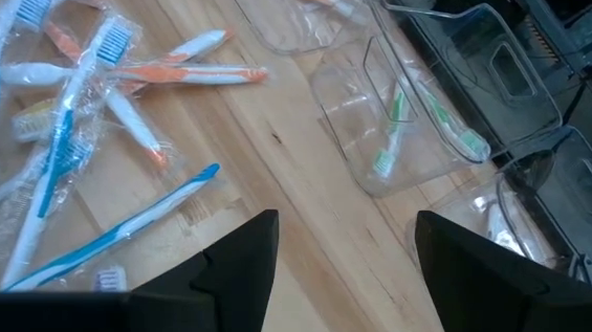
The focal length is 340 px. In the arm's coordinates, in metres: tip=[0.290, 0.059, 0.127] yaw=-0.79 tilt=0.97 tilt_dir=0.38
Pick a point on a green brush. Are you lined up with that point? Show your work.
Green brush: at (394, 133)
Going straight down, the gripper lands at: (217, 288)
Error right in the image ~ 0.110 m
Error up in the image ~ 0.123 m
Image right, in the arm's axes = (cos(yaw), sin(yaw)) = (cos(-0.79), sin(-0.79)) = (0.704, -0.710)
Image up, in the arm's axes = (-sin(yaw), cos(yaw)) = (0.710, 0.704)
Move = error right * image right + error up * image up = 0.110 * (0.704, -0.710) + 0.123 * (0.710, 0.704) = (0.165, 0.008) m
Goal = tip + move = (0.290, 0.059) + (0.165, 0.008) = (0.455, 0.067) m
Distance to move = sqrt(0.165**2 + 0.008**2) = 0.165 m
Lined up (within 0.02 m)? 0.165 >= 0.02, so no
